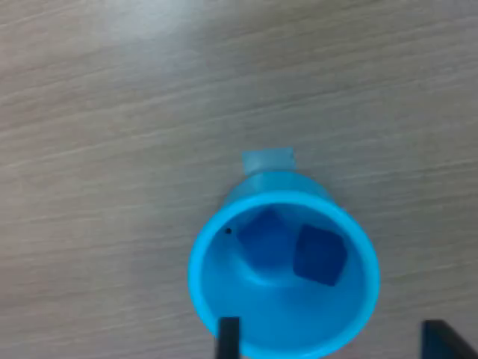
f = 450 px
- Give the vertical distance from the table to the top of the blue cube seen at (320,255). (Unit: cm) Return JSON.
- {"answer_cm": 3.7}
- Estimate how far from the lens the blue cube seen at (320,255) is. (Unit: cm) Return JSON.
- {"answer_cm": 27.8}
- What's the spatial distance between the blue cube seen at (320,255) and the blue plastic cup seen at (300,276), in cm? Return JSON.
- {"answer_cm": 2.0}
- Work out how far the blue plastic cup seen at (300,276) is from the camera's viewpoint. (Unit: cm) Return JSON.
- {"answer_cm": 28.5}
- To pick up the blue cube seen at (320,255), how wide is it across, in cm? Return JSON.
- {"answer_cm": 3.1}
